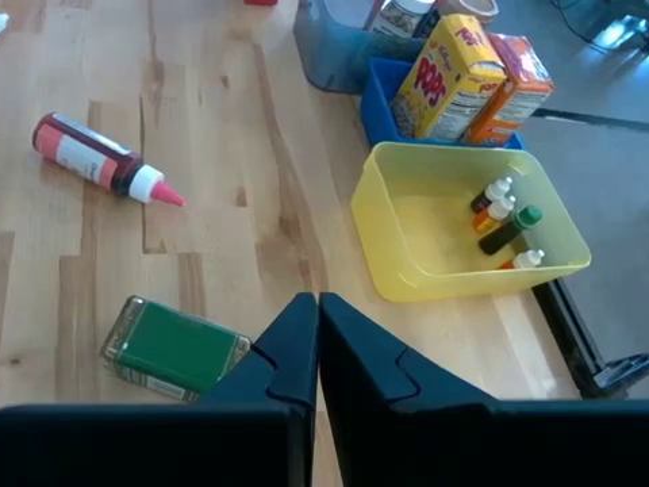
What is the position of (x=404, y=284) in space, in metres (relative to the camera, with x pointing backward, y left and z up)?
(-0.341, -0.060, -0.031)

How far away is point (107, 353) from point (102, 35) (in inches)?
13.12

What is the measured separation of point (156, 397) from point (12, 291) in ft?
0.391

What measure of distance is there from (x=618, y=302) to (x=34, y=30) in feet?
5.624

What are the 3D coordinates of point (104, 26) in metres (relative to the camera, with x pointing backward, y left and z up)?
(-0.422, 0.221, 0.219)

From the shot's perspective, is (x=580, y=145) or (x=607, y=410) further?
(x=580, y=145)

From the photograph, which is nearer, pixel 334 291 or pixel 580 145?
pixel 334 291

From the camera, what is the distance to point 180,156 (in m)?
0.377

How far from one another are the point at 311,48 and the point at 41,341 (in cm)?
37.7

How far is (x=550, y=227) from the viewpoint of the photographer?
1.367 feet

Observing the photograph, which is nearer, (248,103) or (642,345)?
(248,103)

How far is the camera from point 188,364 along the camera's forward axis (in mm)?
253

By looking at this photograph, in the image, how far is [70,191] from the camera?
323 mm

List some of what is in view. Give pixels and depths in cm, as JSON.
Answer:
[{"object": "green bottle", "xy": [176, 351], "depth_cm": 25.4}, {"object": "yellow bin", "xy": [469, 223], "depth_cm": 46.2}, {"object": "red bottle", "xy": [104, 156], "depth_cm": 30.9}]

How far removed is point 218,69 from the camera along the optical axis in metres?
0.448

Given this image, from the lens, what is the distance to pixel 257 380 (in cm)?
6.4

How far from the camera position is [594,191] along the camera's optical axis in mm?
1803

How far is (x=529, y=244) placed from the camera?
42.7cm
